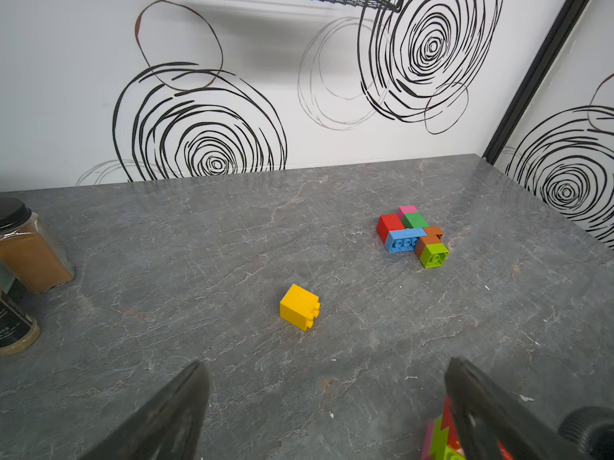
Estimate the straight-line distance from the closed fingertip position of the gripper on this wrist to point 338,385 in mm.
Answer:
222

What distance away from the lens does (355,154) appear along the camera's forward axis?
0.63 metres

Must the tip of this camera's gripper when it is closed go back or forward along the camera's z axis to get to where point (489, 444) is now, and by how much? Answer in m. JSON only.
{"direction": "back", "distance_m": 0.021}

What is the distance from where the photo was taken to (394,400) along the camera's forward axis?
0.906ft

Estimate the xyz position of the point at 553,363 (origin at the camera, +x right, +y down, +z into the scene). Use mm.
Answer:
(320, 162, 310)

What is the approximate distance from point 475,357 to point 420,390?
91 mm

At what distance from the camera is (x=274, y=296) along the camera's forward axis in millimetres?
362

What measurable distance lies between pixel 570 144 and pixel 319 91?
60.2 centimetres

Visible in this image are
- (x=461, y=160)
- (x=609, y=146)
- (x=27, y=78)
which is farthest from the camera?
(x=461, y=160)

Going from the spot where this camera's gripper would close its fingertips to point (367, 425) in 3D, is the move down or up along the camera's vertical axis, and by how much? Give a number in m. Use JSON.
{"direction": "down", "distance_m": 0.137}

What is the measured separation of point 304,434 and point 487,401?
24.1 centimetres

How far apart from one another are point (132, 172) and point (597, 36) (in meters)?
0.99

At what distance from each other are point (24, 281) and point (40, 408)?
0.14 metres

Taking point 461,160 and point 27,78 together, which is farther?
point 461,160

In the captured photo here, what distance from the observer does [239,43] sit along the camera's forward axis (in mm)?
450

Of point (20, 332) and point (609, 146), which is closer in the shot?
point (20, 332)

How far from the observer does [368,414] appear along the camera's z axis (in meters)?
0.27

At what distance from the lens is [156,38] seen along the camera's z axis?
16.60 inches

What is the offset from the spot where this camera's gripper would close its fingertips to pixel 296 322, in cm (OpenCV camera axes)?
(-1.9, 5.9, 23.2)

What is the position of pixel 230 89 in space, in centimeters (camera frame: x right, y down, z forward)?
(-14.0, -24.3, 49.0)

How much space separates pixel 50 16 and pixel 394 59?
1.831 ft

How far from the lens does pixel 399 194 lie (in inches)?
21.93

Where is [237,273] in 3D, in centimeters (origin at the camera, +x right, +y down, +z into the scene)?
(-10.0, 6.0, 38.5)

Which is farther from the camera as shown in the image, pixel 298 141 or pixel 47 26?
pixel 298 141

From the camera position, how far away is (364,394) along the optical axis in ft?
0.92

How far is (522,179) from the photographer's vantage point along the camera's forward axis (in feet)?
2.23

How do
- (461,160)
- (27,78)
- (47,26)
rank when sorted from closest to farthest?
(47,26) → (27,78) → (461,160)
